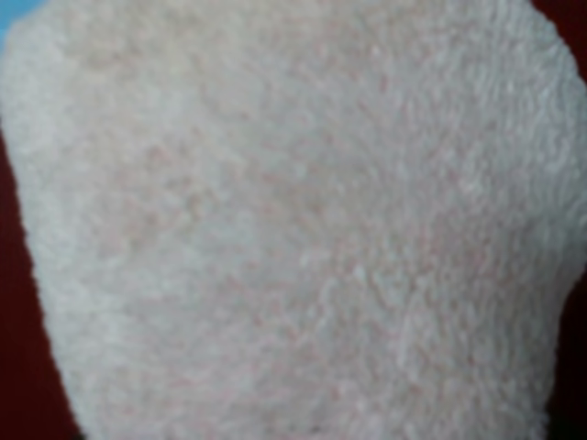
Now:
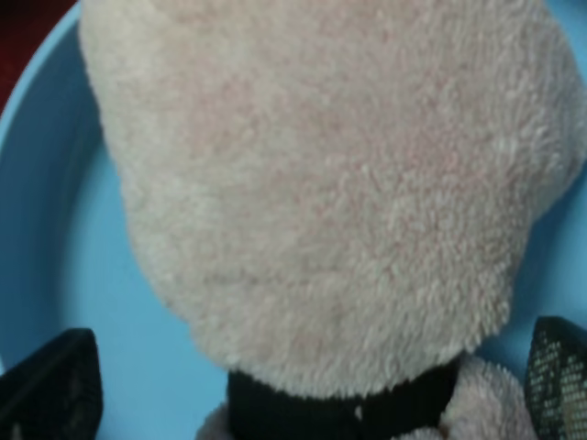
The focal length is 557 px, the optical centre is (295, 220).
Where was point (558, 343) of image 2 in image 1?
out of view
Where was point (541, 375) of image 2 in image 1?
out of view
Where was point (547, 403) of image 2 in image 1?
out of view
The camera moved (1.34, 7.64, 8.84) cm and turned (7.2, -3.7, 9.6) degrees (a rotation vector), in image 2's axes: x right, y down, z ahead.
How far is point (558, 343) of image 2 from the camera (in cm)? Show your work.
Match in image 1: out of view, so can't triangulate
Estimated depth: about 10.0 cm
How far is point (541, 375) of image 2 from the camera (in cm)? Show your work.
Match in image 1: out of view, so can't triangulate
Estimated depth: about 10.6 cm
